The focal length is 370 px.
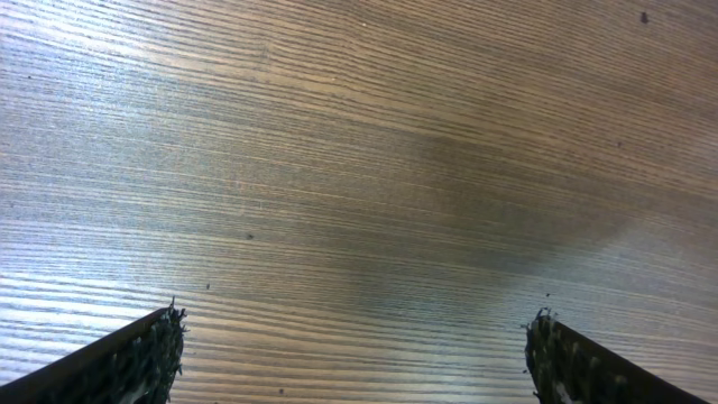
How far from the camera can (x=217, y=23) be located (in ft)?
0.60

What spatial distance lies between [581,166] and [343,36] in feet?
0.58

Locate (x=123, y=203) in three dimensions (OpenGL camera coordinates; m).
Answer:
(-0.128, -0.001, -0.196)

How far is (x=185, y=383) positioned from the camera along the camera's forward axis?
23.0 centimetres

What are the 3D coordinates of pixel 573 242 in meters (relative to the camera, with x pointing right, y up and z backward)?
(0.151, -0.028, -0.256)

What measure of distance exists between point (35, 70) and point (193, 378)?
0.19 meters

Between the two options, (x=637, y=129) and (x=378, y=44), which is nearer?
(x=378, y=44)

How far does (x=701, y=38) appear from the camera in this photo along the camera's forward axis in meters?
0.23

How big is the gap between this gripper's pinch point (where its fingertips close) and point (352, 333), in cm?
15.7

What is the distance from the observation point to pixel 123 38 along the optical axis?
17.7cm

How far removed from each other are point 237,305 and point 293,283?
0.04 m

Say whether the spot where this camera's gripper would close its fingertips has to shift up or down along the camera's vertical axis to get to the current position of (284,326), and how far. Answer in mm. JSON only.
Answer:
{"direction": "down", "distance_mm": 45}

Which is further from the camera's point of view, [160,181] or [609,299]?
[609,299]

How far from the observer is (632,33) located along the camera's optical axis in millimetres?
223

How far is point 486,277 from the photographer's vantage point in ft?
0.82

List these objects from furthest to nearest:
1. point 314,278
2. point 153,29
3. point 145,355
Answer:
point 314,278
point 153,29
point 145,355

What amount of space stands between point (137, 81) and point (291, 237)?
114mm

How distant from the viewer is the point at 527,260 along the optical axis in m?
0.25

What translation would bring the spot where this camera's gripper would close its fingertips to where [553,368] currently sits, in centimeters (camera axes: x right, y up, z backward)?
(4.6, -0.5, 1.2)

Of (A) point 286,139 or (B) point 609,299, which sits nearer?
(A) point 286,139

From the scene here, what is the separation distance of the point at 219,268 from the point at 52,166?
99 millimetres

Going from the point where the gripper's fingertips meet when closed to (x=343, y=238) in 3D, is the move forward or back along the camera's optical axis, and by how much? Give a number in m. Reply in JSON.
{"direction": "forward", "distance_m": 0.129}

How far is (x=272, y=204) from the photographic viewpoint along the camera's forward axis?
0.21 m

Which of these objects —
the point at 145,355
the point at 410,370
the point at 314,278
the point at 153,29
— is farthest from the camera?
the point at 410,370

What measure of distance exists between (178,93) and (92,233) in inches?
3.58

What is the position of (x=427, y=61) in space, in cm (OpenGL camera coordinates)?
(3.8, 8.0, -20.5)

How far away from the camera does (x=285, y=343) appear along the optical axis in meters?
0.23
